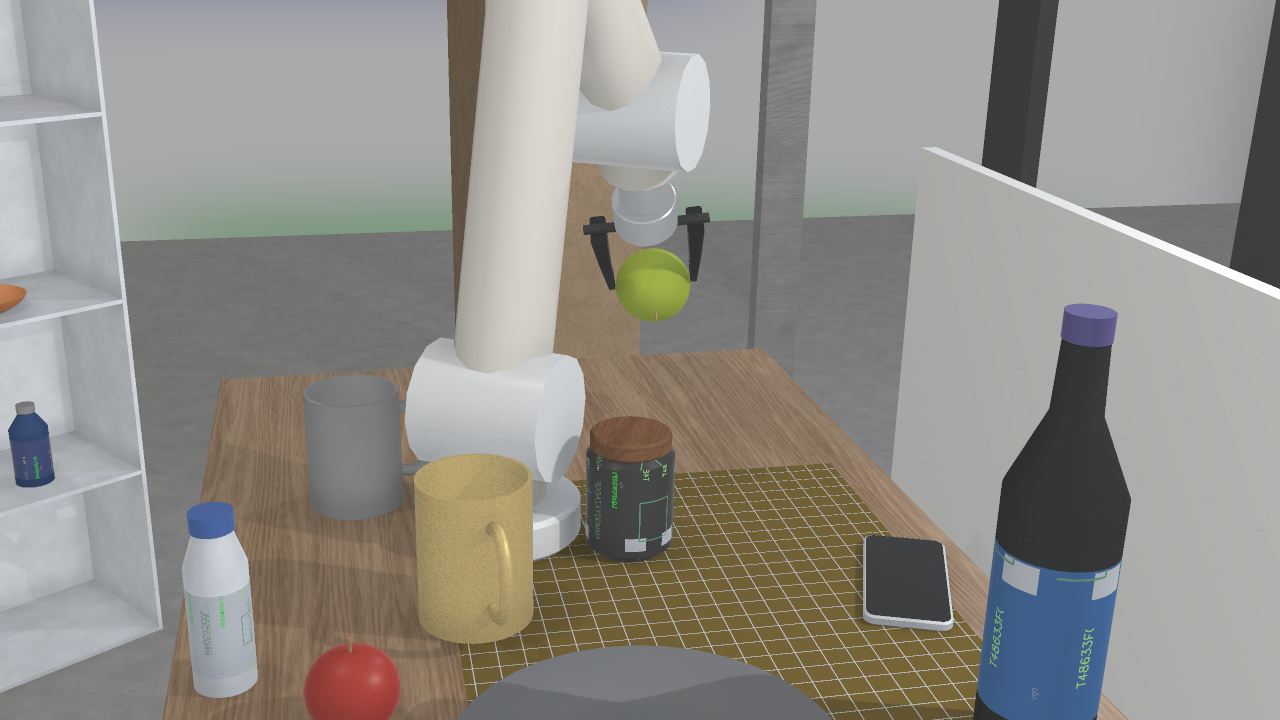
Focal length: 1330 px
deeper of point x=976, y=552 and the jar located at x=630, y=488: point x=976, y=552
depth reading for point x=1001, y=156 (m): 3.82
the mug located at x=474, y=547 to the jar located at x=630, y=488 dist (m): 0.17
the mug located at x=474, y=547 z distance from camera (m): 0.96
